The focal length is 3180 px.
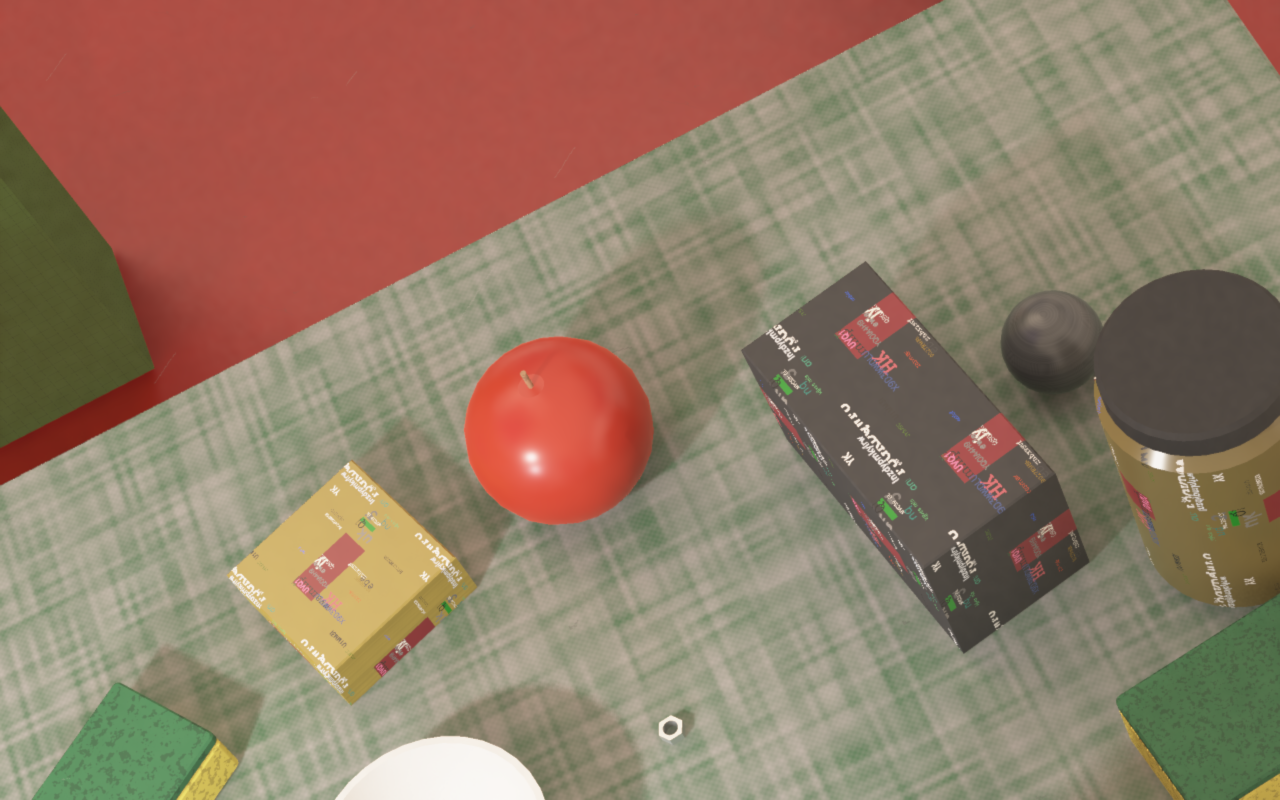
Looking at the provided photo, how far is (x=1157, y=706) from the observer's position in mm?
1194

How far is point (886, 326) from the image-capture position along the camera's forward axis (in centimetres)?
127.1

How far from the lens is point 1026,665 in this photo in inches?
49.56

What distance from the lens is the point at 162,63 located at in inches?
103.47

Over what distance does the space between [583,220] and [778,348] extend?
189 millimetres

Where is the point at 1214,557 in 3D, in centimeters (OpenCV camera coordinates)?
(21.8, 6.0, 120.5)

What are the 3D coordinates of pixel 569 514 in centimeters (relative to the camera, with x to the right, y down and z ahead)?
(-2.9, 4.8, 132.1)

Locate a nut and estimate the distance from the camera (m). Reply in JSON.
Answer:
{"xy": [667, 725], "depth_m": 1.290}

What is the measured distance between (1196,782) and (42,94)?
1.684 m

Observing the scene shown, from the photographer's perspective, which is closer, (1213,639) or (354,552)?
(1213,639)

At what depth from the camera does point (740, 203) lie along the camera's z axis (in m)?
1.419

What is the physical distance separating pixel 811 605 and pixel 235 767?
0.254m

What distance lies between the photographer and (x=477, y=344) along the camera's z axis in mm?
1423

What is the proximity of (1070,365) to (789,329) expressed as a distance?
0.378ft

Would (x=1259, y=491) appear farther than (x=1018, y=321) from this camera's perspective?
No

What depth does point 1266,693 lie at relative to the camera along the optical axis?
118.4 cm

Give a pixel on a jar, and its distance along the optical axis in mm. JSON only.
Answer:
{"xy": [1198, 429], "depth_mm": 1138}

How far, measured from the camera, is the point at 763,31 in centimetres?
245.4

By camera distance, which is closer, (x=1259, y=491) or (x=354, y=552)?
(x=1259, y=491)
